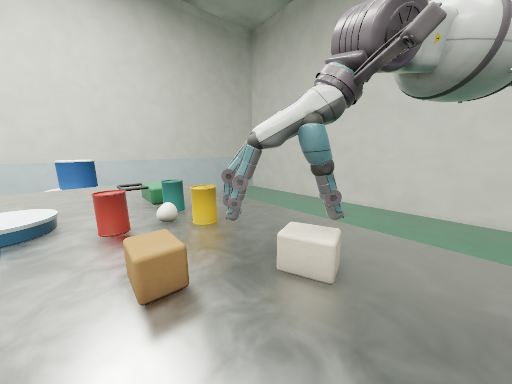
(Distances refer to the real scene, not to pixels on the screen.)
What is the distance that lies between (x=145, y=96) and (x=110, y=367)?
503.1cm

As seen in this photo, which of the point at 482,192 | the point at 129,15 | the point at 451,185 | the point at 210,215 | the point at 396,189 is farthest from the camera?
the point at 129,15

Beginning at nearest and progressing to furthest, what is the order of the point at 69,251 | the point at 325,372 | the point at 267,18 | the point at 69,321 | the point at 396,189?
the point at 325,372, the point at 69,321, the point at 69,251, the point at 396,189, the point at 267,18

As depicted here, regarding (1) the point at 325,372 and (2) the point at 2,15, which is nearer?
(1) the point at 325,372

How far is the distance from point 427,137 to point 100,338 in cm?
403.1

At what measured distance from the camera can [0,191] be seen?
3156 millimetres

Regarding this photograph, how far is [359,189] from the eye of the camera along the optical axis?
3.92 metres

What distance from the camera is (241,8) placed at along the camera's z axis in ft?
15.40

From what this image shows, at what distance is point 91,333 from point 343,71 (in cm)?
38.9

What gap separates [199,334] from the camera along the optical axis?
0.20 meters

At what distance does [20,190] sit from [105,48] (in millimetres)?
2789

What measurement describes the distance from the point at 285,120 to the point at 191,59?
5528mm

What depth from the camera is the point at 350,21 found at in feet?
0.83

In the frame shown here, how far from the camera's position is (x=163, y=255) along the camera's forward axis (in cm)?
24.1

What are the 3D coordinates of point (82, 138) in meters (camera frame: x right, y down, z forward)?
(-3.088, -0.952, 3.686)

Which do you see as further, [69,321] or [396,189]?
[396,189]

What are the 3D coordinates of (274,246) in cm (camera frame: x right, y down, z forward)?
(3.4, 10.0, 38.1)

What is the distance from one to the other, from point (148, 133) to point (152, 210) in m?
4.38

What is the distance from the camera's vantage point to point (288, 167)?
5.19 meters

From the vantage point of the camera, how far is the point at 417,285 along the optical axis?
10.46 inches

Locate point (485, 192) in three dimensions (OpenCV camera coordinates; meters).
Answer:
(2.976, 0.006, 2.686)

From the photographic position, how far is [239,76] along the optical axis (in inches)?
218.58

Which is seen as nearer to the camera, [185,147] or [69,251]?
[69,251]
